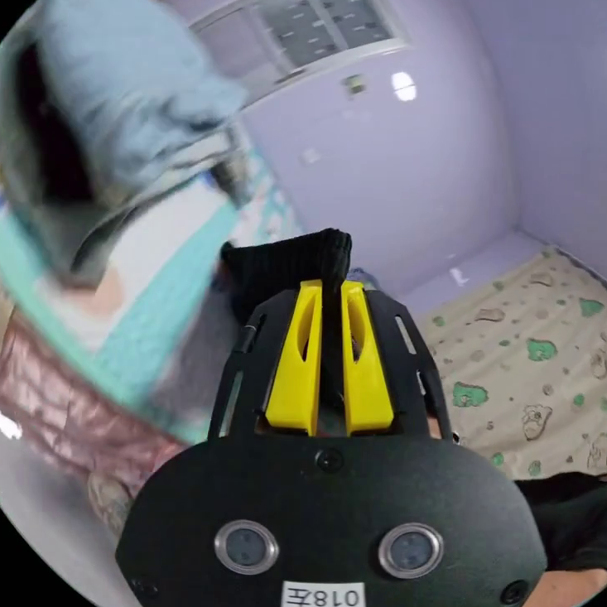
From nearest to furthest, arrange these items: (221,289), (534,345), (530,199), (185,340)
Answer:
1. (185,340)
2. (221,289)
3. (534,345)
4. (530,199)

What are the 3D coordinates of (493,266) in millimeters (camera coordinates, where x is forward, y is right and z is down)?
(2171, 2261, -408)

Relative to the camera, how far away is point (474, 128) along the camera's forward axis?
5.044ft

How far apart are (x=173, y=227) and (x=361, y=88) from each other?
2100 millimetres

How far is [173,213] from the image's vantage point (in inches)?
14.06

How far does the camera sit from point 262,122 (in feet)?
5.10

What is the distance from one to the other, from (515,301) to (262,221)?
2.40m

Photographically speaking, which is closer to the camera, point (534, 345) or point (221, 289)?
point (221, 289)

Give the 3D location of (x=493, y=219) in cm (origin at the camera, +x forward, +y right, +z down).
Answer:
(216.8, 236.7, -103.2)

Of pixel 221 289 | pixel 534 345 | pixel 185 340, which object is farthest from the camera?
pixel 534 345

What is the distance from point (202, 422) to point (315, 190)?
2.05 meters

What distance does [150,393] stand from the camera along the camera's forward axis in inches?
8.36

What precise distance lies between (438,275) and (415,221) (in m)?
0.86

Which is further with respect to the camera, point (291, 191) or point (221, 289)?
point (291, 191)

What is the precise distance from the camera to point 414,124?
1.58 metres

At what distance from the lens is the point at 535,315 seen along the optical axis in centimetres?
148.0

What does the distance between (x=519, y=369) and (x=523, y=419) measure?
430 mm

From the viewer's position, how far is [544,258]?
1.68m

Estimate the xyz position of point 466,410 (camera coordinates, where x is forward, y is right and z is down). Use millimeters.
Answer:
(1447, 1246, 885)

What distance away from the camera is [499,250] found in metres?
2.23

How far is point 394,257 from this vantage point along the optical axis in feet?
7.97

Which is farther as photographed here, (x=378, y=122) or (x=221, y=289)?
(x=378, y=122)

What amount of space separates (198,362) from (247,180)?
1.966 feet
